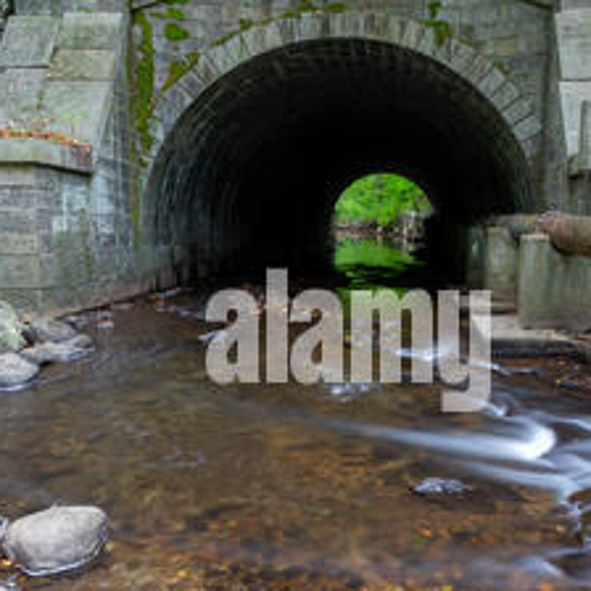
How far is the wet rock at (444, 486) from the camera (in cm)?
377.5
